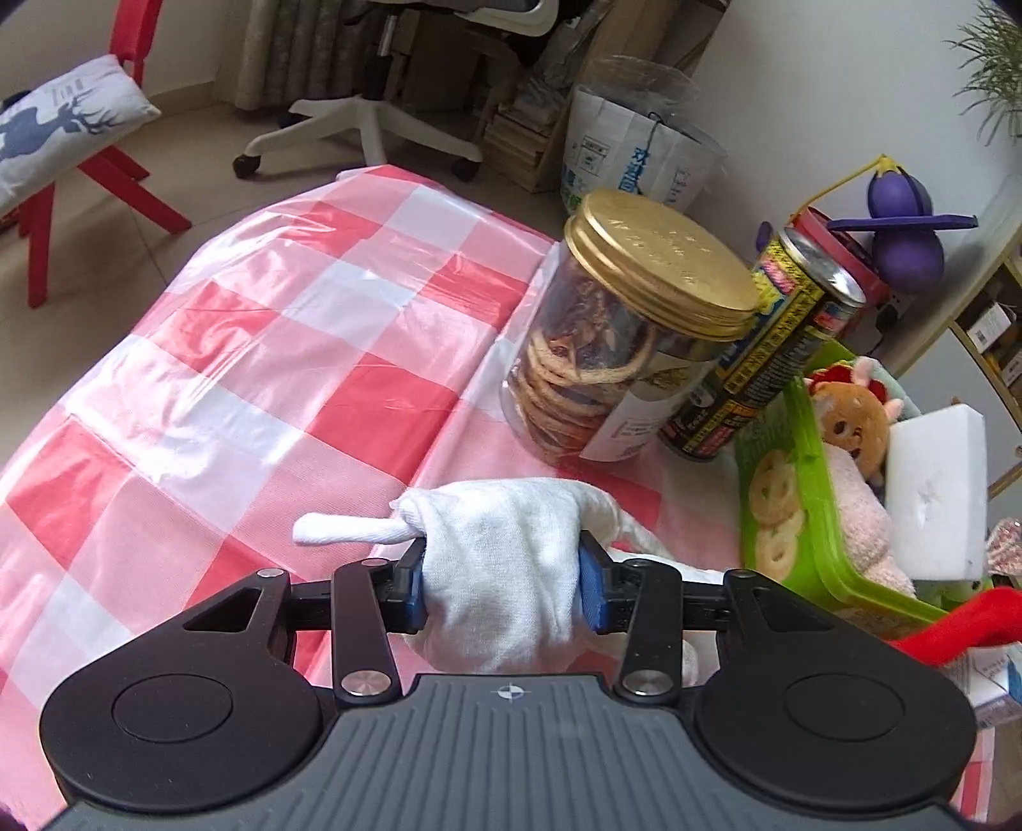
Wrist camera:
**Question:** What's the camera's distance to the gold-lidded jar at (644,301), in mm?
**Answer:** 150

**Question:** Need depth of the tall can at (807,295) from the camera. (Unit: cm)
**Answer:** 16.7

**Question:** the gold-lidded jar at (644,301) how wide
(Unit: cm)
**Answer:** 7.2

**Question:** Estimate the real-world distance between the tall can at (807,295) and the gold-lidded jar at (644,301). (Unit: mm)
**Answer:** 83

